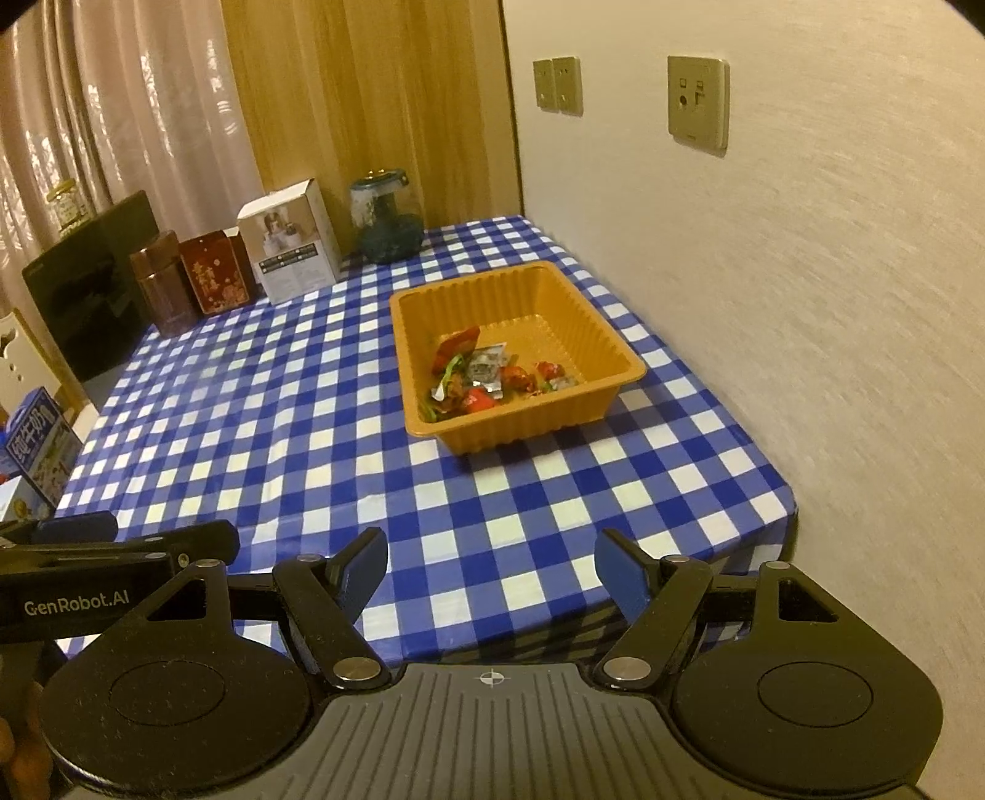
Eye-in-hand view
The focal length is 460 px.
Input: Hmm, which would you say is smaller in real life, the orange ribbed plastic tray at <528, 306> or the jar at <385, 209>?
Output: The jar
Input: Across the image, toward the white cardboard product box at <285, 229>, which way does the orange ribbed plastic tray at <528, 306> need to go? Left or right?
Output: Left
